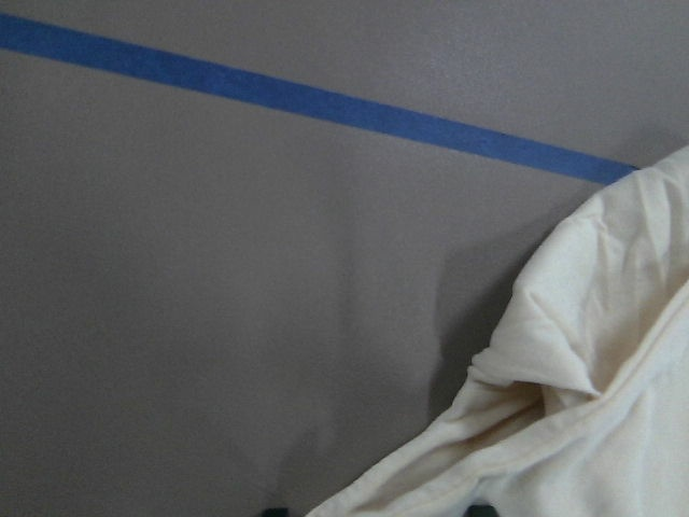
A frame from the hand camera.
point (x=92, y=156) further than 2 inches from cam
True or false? true
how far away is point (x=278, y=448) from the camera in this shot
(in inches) around 5.9 inches
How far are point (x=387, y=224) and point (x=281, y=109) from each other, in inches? around 2.0 inches
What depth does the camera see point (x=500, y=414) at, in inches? around 6.2 inches
